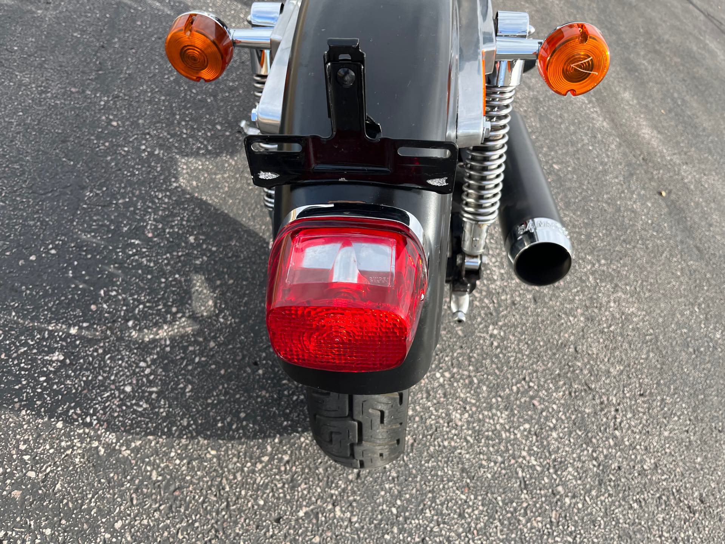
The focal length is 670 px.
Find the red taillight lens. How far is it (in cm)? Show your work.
Location: (345, 293)
Edge pixels: (270, 331), (422, 255)
Size in pixels = √((422 - 270)² + (331 - 255)²) = 170 px
Physical size ≈ 14.8 cm
Depth = focal length · physical size / size in pixels = 670 · 14.8 / 170 = 58.3 cm
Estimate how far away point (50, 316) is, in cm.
101.7
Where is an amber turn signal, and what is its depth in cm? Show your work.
Location: (573, 59)
Edge pixels: (551, 89), (597, 28)
Size in pixels = √((597 - 551)² + (89 - 28)²) = 76 px
Physical size ≈ 8.4 cm
Depth = focal length · physical size / size in pixels = 670 · 8.4 / 76 = 74.1 cm
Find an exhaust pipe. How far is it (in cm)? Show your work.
Location: (531, 215)
Edge pixels: (512, 112), (545, 284)
Size in pixels = √((545 - 512)² + (284 - 112)²) = 175 px
Physical size ≈ 22.5 cm
Depth = focal length · physical size / size in pixels = 670 · 22.5 / 175 = 86.1 cm
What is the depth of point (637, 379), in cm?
106.6
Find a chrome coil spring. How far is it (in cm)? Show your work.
Location: (487, 161)
Edge pixels: (475, 223), (503, 87)
Size in pixels = √((503 - 475)² + (223 - 87)²) = 139 px
Physical size ≈ 17.3 cm
Depth = focal length · physical size / size in pixels = 670 · 17.3 / 139 = 83.4 cm
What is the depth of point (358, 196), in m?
0.639
